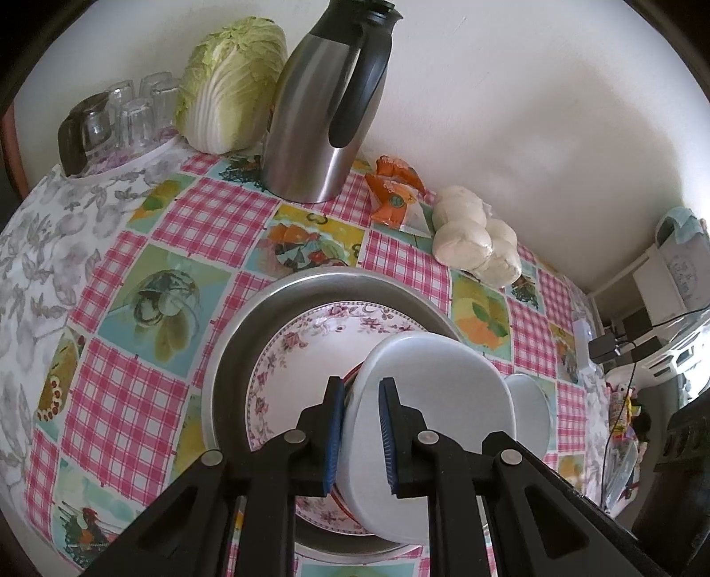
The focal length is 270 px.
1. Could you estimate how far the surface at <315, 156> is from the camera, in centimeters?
27.7
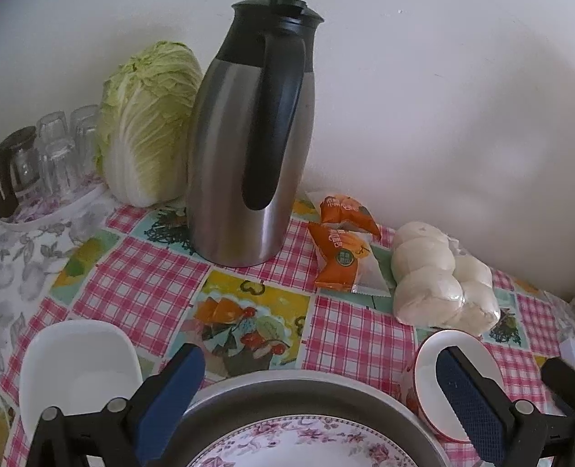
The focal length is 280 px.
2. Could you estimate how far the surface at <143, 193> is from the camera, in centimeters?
31.4
